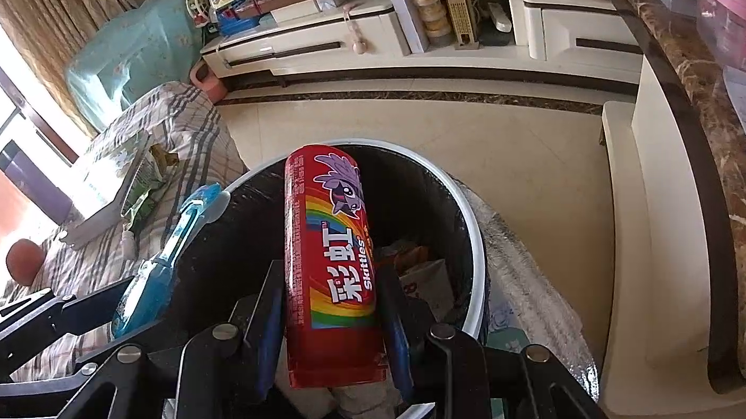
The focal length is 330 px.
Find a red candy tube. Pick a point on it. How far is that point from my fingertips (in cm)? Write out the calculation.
Where the fingertips would meet: at (331, 275), depth ≈ 12.9 cm
Red candy tube: at (328, 262), depth ≈ 9.8 cm
Ahead = object depth - fingertip depth = 9.8 - 12.9 = -3.1 cm
Right of the fingertips ≈ -0.1 cm
Down from the fingertips ≈ -1.3 cm
Straight-line distance = sqrt(ahead^2 + right^2 + down^2) = sqrt((-3.1)^2 + (-0.1)^2 + (-1.3)^2) = 3.4 cm
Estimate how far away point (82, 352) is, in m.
0.219
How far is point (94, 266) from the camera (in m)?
0.310
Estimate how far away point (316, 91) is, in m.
1.308
